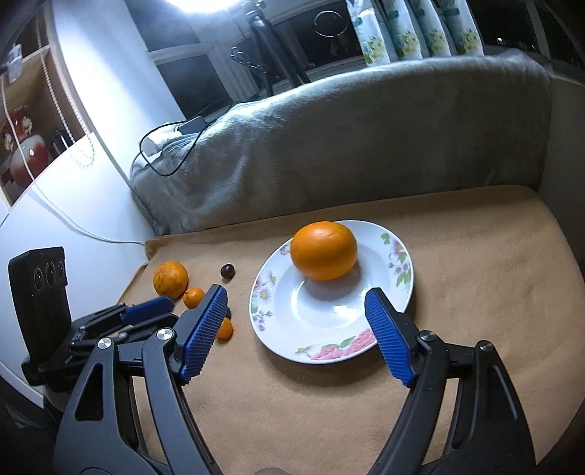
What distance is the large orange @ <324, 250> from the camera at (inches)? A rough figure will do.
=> I'd say 9 in.
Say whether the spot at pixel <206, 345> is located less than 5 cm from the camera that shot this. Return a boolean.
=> false
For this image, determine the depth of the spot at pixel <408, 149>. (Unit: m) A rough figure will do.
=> I'd say 0.24 m.
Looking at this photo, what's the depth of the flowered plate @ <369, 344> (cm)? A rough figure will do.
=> Roughly 16 cm.
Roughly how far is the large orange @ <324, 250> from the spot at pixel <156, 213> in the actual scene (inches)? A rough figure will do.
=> It comes to 19 in.
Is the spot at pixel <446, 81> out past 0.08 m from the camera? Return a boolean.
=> true
